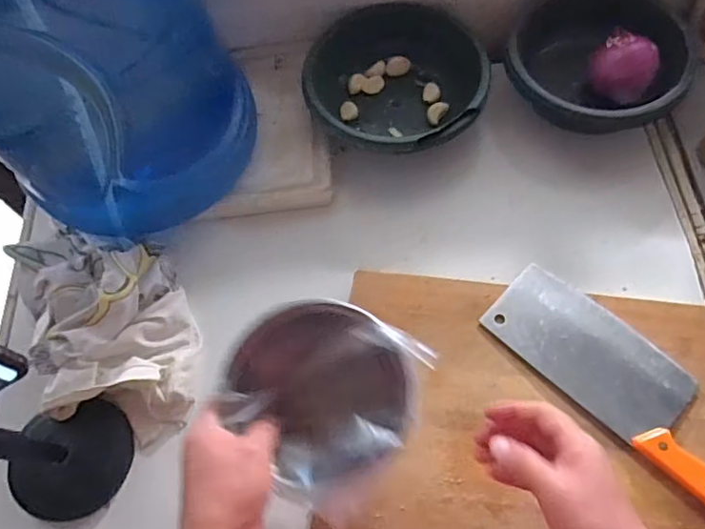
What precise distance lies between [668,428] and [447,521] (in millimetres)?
215

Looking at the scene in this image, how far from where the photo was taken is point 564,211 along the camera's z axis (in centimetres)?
65.4

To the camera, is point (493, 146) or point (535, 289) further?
point (493, 146)

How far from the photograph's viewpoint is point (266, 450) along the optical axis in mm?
401

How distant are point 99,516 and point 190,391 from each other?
13.6cm

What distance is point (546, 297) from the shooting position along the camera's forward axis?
547mm

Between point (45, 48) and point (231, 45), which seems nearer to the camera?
point (45, 48)

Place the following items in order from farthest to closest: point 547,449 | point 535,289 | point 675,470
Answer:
1. point 535,289
2. point 675,470
3. point 547,449

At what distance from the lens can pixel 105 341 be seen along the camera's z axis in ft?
1.839

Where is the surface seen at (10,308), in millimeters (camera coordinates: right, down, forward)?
(-372, 48, 633)

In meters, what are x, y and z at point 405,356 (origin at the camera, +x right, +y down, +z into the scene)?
(0.041, 0.069, 0.418)

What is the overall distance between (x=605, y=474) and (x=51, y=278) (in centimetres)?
53.8

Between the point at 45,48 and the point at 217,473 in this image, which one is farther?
the point at 45,48

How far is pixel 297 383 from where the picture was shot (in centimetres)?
43.8

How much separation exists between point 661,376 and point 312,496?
34.1 cm

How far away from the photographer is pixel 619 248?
0.598 meters

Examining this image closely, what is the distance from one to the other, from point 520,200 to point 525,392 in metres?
0.262

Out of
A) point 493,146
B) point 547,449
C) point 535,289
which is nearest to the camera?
point 547,449

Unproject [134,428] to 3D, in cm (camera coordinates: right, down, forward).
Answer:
(-21.0, 16.0, 55.5)

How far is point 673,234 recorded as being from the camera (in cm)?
58.5

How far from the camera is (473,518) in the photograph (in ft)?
1.563

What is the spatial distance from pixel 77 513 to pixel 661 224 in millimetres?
662

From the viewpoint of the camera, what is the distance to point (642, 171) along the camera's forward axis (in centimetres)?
64.5
